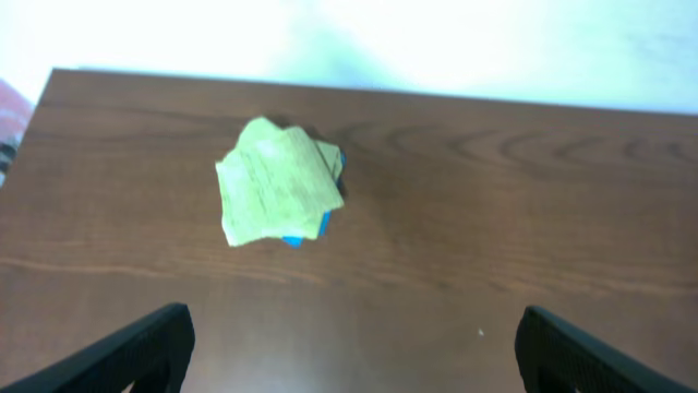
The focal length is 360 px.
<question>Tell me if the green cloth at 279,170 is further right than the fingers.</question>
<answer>no</answer>
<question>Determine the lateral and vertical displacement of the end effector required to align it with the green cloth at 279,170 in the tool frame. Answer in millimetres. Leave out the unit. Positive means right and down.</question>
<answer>[-101, 114]</answer>
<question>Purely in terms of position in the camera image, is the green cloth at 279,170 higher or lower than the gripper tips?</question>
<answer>higher</answer>
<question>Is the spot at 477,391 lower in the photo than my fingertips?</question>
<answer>yes</answer>
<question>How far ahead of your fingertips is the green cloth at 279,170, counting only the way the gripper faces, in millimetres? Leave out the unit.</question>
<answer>394</answer>
